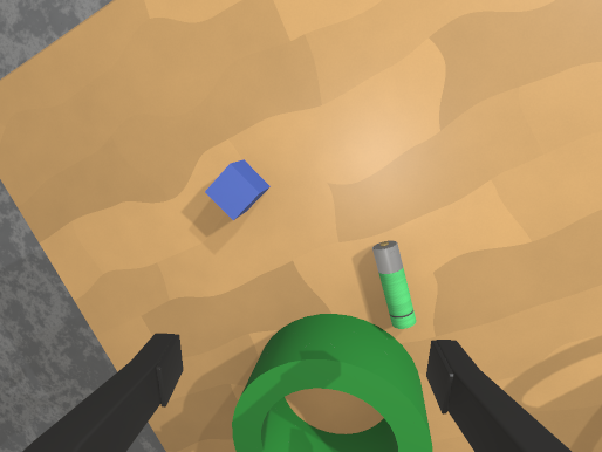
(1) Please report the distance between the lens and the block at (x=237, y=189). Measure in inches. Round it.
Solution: Maybe 8 inches.
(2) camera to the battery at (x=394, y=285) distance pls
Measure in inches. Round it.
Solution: Roughly 8 inches from the viewpoint.
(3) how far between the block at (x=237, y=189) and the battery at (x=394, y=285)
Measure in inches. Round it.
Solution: The distance is about 4 inches.
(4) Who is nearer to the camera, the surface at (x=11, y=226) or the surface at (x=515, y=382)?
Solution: The surface at (x=515, y=382) is closer.
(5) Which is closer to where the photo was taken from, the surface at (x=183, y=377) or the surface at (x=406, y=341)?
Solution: The surface at (x=406, y=341).
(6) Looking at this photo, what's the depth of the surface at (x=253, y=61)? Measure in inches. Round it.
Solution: Around 8 inches.
